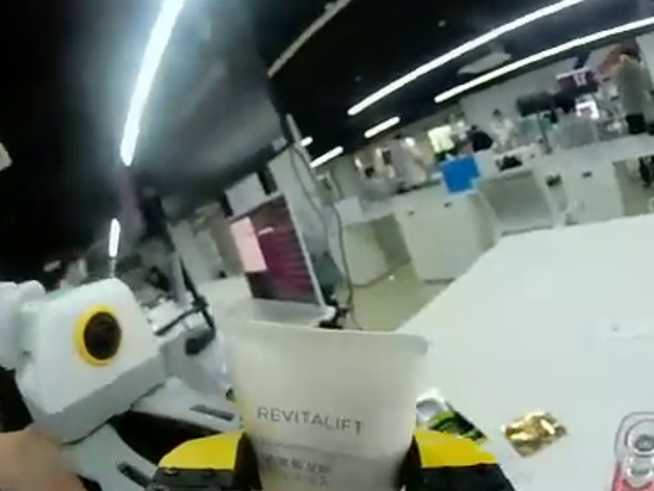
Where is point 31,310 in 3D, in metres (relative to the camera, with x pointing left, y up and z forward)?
(0.131, -0.025, 0.118)

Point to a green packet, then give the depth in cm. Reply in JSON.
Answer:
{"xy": [447, 415], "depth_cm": 43.6}

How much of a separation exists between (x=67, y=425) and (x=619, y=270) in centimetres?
84.2

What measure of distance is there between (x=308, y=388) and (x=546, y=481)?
345mm

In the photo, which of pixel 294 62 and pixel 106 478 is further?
pixel 294 62

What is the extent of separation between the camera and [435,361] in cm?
59.8

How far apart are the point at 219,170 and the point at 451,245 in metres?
2.37

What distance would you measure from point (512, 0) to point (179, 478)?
4.54 meters

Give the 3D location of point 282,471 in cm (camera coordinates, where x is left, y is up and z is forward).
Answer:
(1.4, -7.0, 9.5)

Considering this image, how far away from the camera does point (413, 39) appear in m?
3.65

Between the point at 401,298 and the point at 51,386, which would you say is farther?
the point at 401,298

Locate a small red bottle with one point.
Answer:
(641, 466)

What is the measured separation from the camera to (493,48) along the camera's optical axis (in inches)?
163.58

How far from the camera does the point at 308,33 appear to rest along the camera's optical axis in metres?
3.00

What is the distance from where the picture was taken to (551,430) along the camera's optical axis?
1.039ft

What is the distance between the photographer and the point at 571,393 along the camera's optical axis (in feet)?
1.17

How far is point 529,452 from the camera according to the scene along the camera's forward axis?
12.02 inches

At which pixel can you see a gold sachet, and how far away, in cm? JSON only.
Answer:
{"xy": [534, 428], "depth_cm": 33.4}

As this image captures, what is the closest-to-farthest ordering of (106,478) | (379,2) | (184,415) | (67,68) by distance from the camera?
(106,478) < (184,415) < (67,68) < (379,2)

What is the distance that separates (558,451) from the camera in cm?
28.4
